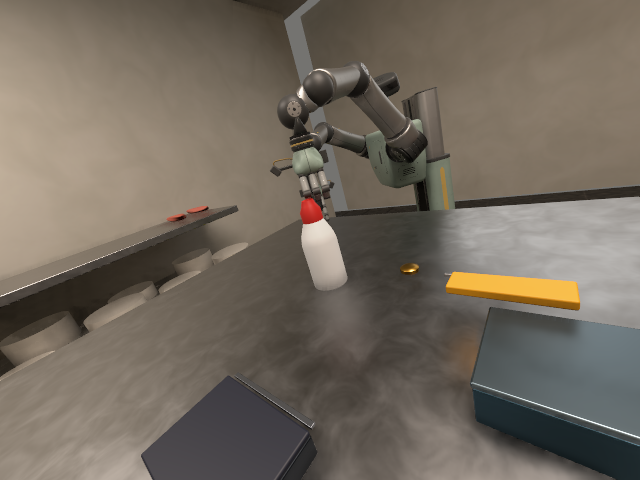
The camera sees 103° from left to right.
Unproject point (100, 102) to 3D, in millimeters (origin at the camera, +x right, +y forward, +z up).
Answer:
(-1759, 2042, 1102)

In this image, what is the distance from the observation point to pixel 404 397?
0.332 meters

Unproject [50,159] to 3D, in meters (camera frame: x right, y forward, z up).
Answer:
(-1.944, 1.838, 0.581)

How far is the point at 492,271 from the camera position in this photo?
527 mm

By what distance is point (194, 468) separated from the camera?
0.283 m

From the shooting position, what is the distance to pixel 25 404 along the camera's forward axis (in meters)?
0.543

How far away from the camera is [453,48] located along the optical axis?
285.6 centimetres

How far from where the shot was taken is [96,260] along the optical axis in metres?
1.385

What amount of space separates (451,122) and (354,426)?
12.024ft

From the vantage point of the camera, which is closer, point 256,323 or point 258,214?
point 256,323

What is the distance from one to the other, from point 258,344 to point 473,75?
3609 mm

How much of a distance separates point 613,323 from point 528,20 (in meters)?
3.438

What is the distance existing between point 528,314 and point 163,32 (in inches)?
132.22

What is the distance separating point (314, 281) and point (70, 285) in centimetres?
226.6

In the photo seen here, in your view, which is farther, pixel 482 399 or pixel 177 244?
pixel 177 244

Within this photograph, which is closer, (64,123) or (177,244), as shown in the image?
(64,123)

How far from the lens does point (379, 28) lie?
3.208 meters

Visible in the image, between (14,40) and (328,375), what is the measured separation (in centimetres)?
289.5

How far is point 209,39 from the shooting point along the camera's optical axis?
8.849 ft

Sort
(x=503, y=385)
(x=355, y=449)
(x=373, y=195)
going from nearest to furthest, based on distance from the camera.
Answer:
(x=503, y=385)
(x=355, y=449)
(x=373, y=195)

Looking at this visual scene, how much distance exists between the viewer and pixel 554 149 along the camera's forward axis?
2698mm

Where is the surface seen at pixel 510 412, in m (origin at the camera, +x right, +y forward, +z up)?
(0.188, 0.251, -0.170)

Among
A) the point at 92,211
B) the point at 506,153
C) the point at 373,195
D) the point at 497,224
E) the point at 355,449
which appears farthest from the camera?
the point at 373,195
